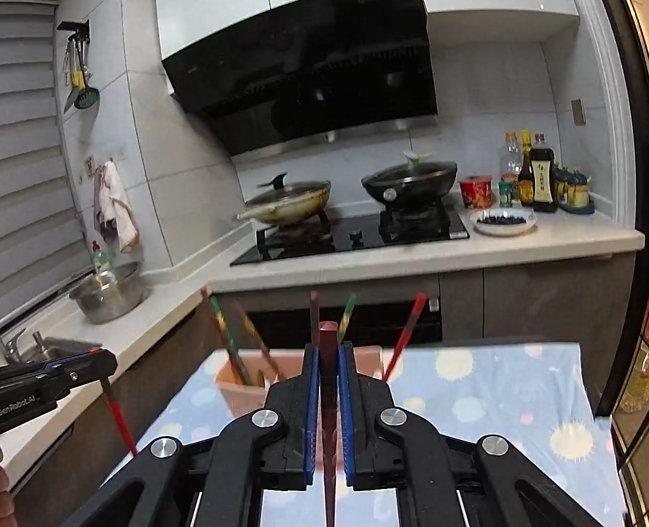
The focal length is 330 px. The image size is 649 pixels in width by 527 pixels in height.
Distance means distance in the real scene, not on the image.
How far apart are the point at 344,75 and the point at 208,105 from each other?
49.9cm

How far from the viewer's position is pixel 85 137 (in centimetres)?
92.7

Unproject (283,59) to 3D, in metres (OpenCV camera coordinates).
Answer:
(-0.134, -0.657, 0.901)

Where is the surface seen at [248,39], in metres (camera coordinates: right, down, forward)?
(-0.245, -0.723, 0.858)

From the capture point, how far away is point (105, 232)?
38.83 inches

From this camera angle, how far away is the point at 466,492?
0.197 feet

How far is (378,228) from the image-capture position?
108.9 cm

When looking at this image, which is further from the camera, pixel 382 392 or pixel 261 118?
pixel 261 118

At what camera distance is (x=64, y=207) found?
99.7cm

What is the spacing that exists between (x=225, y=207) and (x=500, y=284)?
1.100 metres

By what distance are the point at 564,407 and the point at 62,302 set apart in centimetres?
147.5

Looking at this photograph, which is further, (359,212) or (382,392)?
(359,212)

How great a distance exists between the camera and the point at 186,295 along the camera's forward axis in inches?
35.27

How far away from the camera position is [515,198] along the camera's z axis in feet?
3.491

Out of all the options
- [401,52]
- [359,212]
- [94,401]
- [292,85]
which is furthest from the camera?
[359,212]

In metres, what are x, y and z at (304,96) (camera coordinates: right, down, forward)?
(-0.077, -0.627, 1.115)

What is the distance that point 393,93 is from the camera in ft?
3.482

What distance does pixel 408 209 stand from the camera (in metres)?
1.024

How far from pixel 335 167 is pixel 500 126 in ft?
2.369

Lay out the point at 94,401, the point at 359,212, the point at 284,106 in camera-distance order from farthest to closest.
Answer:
1. the point at 359,212
2. the point at 284,106
3. the point at 94,401

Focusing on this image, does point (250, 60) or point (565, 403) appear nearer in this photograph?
point (565, 403)

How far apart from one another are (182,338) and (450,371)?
0.709m

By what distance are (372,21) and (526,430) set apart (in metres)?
1.044
